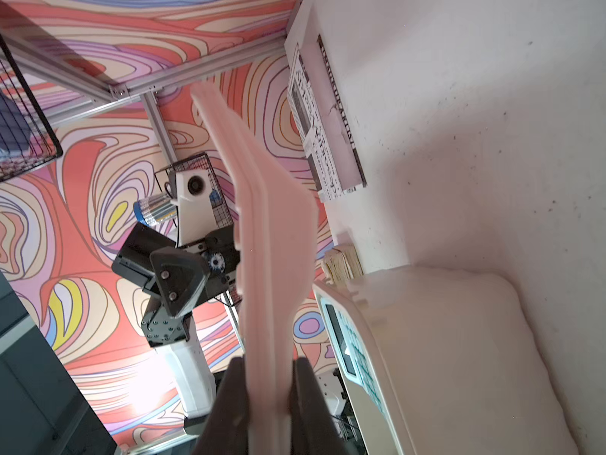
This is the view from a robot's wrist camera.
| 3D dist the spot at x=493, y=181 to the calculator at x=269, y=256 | 9 in |
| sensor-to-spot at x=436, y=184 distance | 12 in |
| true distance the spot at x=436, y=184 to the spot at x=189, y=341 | 15 in |
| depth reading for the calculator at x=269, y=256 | 3 in |
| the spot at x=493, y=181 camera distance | 9 in |
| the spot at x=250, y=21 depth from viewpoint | 21 in |
